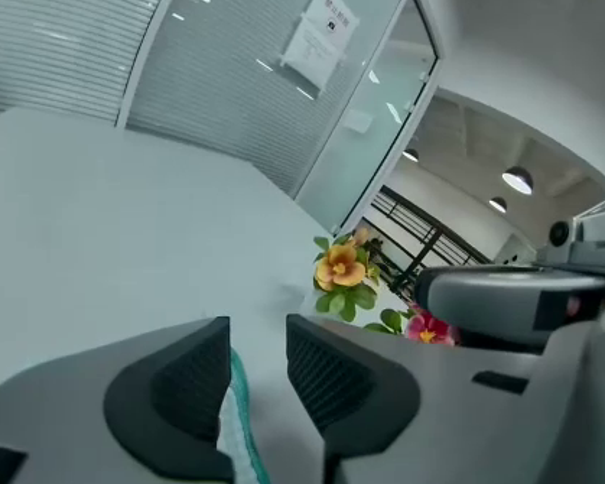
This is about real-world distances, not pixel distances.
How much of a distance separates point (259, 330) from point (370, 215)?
2.897 m

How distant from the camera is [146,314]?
0.639ft

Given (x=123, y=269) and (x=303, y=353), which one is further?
(x=123, y=269)

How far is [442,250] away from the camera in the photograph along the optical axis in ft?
7.936

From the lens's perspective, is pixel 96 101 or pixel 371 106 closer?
pixel 96 101

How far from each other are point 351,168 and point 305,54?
1.371 m

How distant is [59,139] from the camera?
0.942 ft

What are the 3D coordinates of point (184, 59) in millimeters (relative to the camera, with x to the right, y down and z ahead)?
(-402, -657, 543)

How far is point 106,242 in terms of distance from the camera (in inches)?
8.64

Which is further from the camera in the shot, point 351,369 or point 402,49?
point 402,49

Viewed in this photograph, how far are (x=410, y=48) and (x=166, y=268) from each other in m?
2.349

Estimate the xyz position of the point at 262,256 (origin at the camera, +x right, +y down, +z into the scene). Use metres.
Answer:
(-0.076, 0.029, 0.413)

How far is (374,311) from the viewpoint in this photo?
0.466 m

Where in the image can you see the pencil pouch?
[243, 448]

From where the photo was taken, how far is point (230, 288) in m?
0.301

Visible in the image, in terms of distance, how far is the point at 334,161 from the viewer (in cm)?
205.1

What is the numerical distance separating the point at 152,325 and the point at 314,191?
6.695 feet

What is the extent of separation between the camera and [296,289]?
38.9 cm
